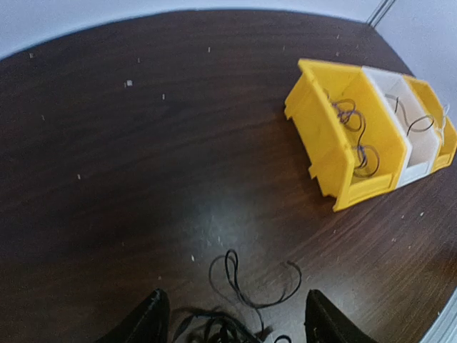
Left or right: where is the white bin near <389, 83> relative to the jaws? right
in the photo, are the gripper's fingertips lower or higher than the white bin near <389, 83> lower
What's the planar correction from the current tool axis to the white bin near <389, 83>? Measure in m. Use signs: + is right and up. (+0.266, +0.098)
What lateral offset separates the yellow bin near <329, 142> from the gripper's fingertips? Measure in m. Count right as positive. +0.104
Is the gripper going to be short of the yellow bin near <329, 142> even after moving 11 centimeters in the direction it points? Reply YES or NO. YES
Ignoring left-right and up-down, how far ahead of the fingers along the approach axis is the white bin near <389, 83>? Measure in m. 0.315
